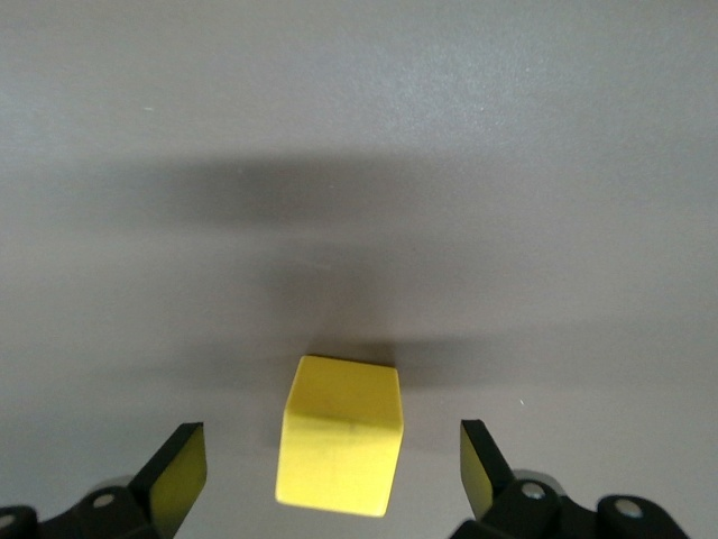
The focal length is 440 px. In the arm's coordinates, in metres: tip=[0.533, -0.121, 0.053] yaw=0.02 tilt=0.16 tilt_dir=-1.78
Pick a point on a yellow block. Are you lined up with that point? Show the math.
Yellow block: at (342, 427)
Spot straight below the gripper: (338, 394)
Gap right in the picture ≈ 0.002 m
Gap up in the picture ≈ -0.008 m
Picture right, in the arm's axes = (cos(yaw), sin(yaw)) = (cos(0.02), sin(0.02)) = (1.000, 0.020)
Picture up, in the arm's axes = (-sin(yaw), cos(yaw)) = (-0.020, 1.000)
Move = gap right · picture right + gap up · picture up = 0.002 · (1.000, 0.020) + (-0.008) · (-0.020, 1.000) = (0.002, -0.008) m
New position = tip + move = (0.533, -0.121) + (0.002, -0.008) = (0.535, -0.129) m
Distance to move = √(0.002² + (-0.008)²) = 0.008 m
Lined up (within 0.02 m)? 0.008 < 0.02, so yes
